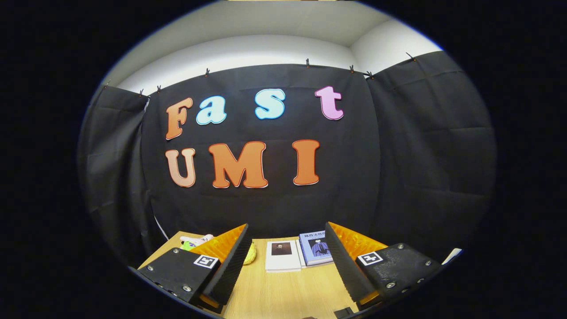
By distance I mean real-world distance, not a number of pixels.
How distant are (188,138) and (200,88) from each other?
0.458 meters

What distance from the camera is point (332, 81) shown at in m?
0.855

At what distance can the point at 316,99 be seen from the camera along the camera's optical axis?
0.846 m

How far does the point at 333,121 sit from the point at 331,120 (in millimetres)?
13

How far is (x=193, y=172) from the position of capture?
81.2 centimetres

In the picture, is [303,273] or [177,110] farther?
[177,110]

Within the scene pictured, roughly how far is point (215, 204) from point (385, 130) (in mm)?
1282

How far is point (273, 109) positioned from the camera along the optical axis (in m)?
0.833

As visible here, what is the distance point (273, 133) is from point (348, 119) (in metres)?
0.509

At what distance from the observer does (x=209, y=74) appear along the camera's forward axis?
79.3 centimetres

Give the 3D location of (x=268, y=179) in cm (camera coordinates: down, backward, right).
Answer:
(9.3, -83.9, -11.1)

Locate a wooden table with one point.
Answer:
[283, 292]

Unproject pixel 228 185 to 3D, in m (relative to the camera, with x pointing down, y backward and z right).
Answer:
(0.140, -0.826, -0.358)

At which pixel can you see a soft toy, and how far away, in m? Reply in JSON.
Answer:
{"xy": [197, 240], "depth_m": 0.567}

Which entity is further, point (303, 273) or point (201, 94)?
point (201, 94)

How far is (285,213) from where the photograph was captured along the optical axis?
0.853 meters

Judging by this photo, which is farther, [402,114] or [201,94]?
[201,94]

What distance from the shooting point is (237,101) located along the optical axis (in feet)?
2.673

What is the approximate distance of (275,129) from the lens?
2.732 feet
